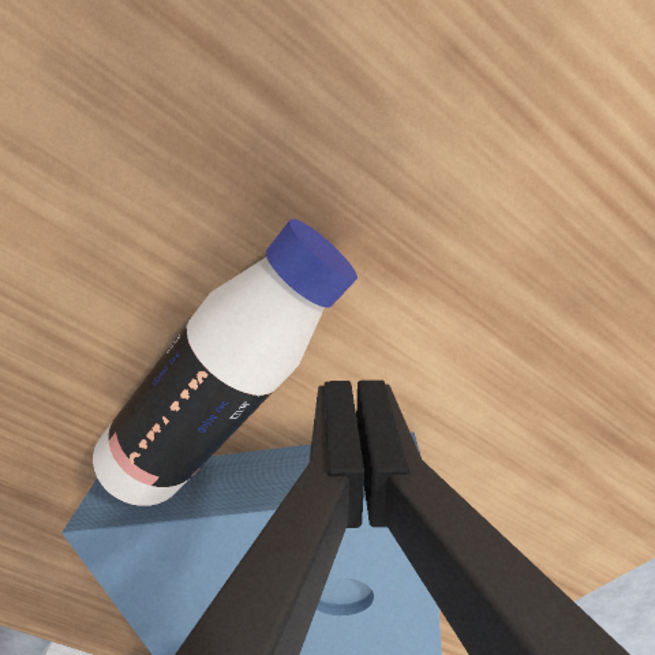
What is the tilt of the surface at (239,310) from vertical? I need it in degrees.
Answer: 50 degrees.
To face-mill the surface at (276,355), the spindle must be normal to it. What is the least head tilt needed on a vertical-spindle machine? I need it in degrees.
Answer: 30 degrees.
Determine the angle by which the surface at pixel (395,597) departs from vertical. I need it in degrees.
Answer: 90 degrees.
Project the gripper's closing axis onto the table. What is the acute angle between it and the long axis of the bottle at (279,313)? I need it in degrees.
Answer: 49 degrees.
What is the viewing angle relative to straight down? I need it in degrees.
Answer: 27 degrees.
